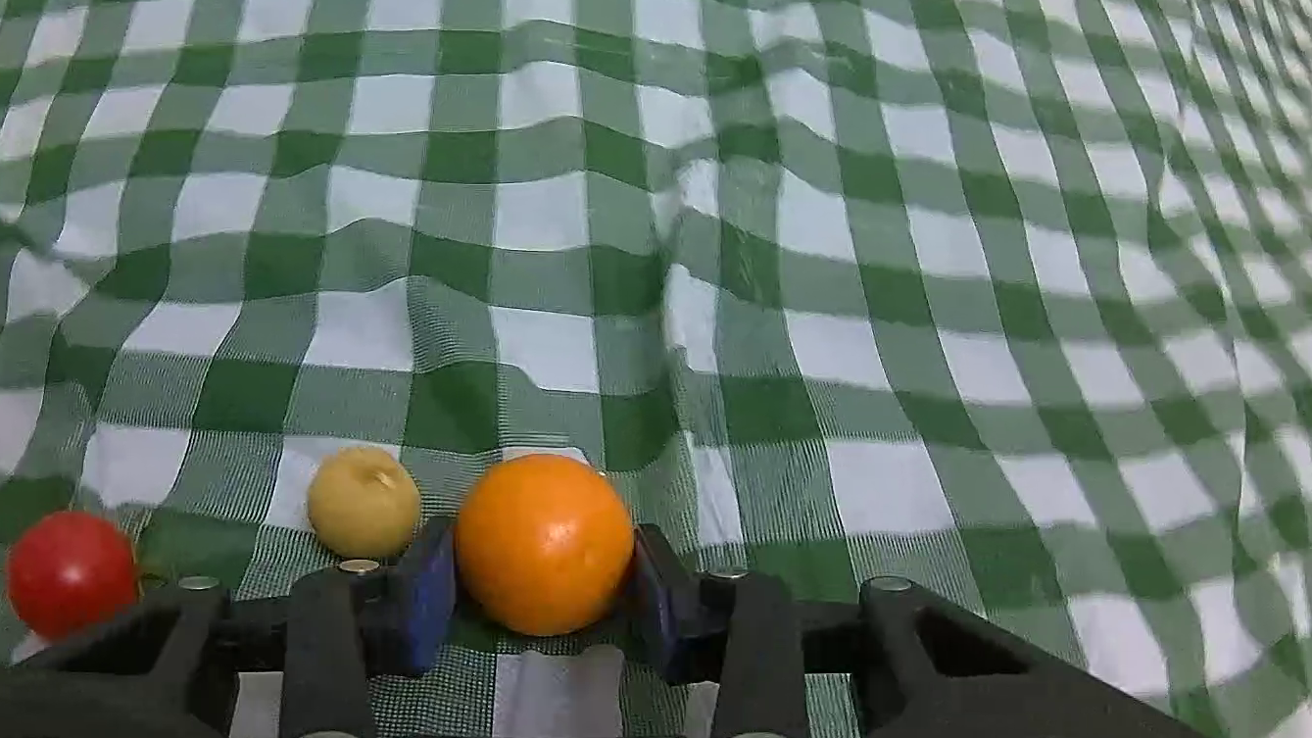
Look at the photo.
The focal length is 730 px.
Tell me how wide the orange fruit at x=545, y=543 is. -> The span of the orange fruit at x=545, y=543 from edge to edge is 33mm.
